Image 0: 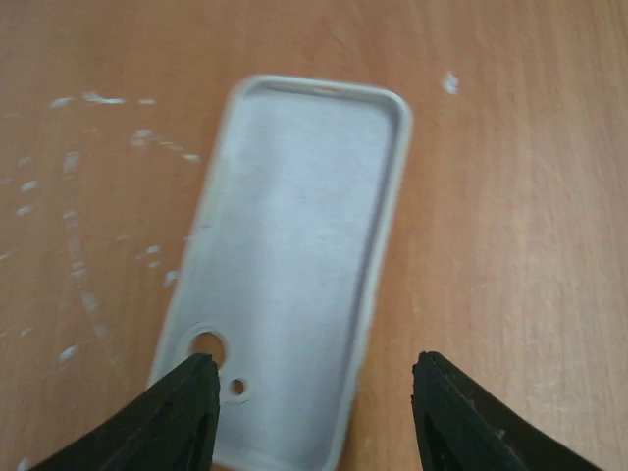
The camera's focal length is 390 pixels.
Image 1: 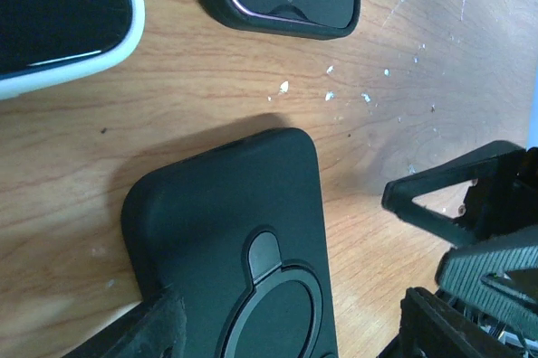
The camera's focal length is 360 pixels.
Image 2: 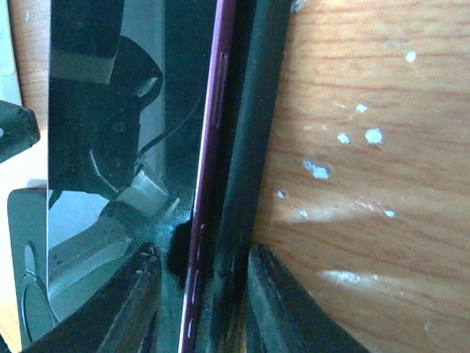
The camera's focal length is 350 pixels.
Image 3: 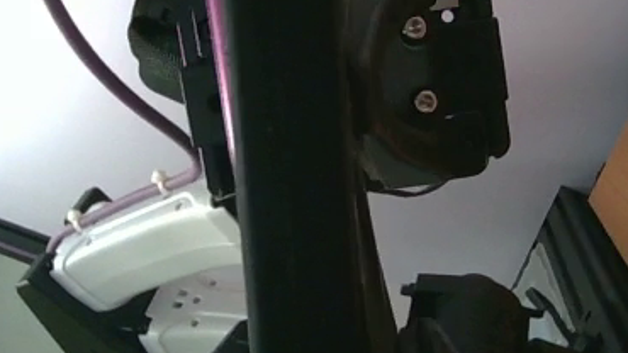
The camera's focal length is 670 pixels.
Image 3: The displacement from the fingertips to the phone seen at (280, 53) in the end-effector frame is 0.2 inches to the left, 1.9 inches up and 0.3 inches back.
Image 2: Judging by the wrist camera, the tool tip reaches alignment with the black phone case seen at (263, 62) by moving up.
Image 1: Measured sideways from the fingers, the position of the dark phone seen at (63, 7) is 1.8 inches to the left.
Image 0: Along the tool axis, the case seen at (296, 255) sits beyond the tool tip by 2.7 inches.
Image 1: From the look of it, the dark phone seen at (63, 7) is 2.7 inches from the camera.
